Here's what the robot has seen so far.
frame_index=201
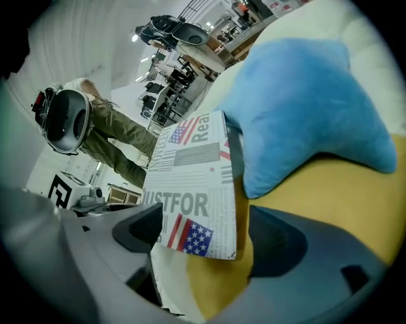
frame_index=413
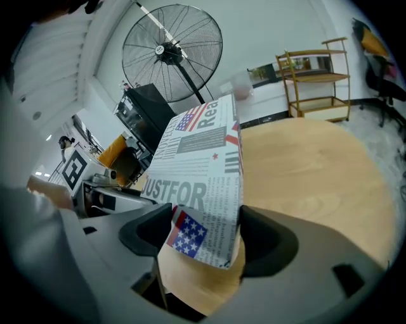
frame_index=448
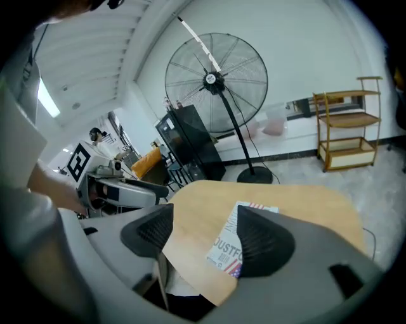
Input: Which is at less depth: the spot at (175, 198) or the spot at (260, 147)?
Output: The spot at (175, 198)
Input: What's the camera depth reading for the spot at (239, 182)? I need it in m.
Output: ~1.01 m
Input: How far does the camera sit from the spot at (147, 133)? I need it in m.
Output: ~2.15 m
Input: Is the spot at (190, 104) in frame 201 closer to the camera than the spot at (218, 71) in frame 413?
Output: No
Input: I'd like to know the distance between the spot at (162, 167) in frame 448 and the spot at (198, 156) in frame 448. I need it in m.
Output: ~0.50 m
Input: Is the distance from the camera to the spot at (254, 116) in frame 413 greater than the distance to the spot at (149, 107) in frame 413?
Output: Yes
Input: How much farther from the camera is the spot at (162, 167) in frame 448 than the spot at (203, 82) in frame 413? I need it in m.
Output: 0.59 m
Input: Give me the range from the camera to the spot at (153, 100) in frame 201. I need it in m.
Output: ~2.51 m
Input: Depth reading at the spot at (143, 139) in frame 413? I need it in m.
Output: ~0.98 m
